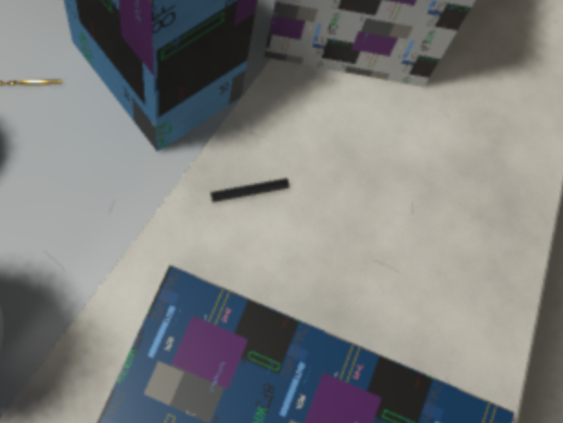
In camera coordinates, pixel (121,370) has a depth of 0.431 m.
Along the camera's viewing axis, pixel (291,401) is 0.437 m out.
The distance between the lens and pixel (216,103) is 0.490 m.
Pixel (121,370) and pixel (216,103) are 0.163 m apart.
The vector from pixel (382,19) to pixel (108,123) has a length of 0.167 m.
